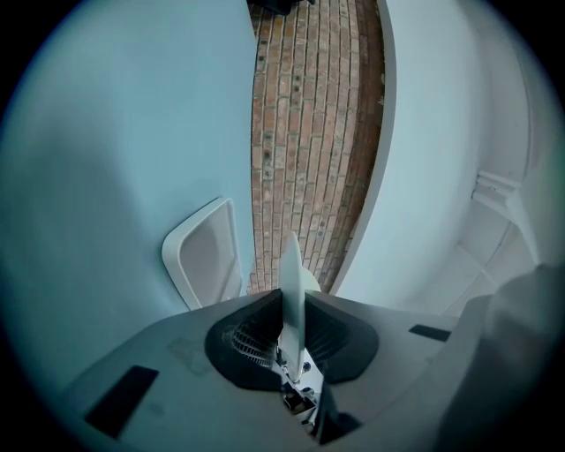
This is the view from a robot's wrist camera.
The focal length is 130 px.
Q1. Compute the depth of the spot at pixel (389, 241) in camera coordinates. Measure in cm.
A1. 77.2 cm

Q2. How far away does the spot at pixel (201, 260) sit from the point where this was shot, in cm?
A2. 20.4 cm

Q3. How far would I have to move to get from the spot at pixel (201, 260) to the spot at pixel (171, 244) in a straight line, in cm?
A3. 8.0 cm

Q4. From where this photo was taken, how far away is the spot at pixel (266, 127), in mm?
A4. 558 mm

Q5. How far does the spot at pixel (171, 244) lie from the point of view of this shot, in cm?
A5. 13.3 cm

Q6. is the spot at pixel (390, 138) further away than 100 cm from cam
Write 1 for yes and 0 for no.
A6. 0

